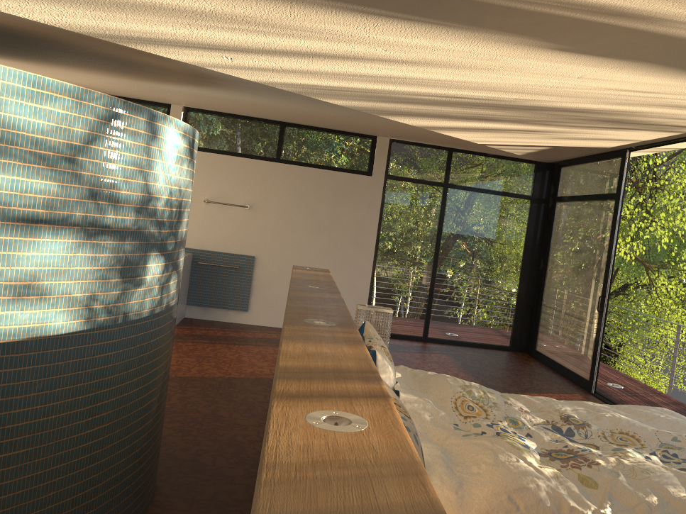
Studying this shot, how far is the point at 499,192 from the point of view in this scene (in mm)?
7879

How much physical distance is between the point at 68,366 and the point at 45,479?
1.24ft

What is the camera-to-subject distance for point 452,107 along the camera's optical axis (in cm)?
344

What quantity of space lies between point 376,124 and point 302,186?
9.59 feet

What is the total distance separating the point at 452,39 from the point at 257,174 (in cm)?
570

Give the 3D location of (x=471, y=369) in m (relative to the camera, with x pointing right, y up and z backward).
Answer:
(1.38, -1.21, -6.68)

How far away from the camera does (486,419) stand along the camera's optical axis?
2.71 metres

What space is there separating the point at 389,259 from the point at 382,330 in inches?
144

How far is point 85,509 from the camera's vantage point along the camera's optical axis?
238cm

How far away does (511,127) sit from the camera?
14.3ft

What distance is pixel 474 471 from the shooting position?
2130 millimetres

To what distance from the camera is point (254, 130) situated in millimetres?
7616

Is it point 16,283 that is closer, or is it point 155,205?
point 16,283

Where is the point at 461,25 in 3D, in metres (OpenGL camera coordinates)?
(0.36, 0.71, -1.89)

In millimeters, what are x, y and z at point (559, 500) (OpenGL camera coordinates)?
(702, -793, -2006)

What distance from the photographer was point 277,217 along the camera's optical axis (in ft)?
25.0

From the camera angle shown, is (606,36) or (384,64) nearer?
(606,36)

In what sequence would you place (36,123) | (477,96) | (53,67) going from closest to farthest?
(36,123) → (477,96) → (53,67)

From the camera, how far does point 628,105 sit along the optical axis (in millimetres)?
3406

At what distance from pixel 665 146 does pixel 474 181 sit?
7.95 feet

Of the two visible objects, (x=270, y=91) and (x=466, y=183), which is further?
(x=466, y=183)

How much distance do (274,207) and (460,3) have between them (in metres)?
6.04

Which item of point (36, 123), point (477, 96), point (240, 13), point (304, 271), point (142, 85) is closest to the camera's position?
point (240, 13)
